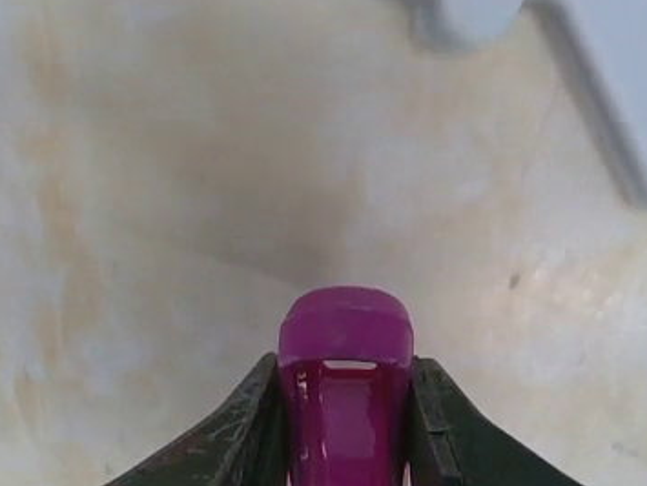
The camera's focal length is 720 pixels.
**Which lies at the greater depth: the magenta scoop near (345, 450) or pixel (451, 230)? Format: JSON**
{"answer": "pixel (451, 230)"}

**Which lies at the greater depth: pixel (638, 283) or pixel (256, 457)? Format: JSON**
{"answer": "pixel (638, 283)"}

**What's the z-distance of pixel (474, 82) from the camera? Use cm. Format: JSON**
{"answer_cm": 15.2}

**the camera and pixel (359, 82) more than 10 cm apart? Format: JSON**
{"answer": true}

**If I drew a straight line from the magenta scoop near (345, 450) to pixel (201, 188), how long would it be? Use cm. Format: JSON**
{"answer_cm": 6.8}

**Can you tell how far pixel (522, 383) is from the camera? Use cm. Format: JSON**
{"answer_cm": 16.9}

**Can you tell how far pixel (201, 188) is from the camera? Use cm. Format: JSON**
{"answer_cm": 16.4}

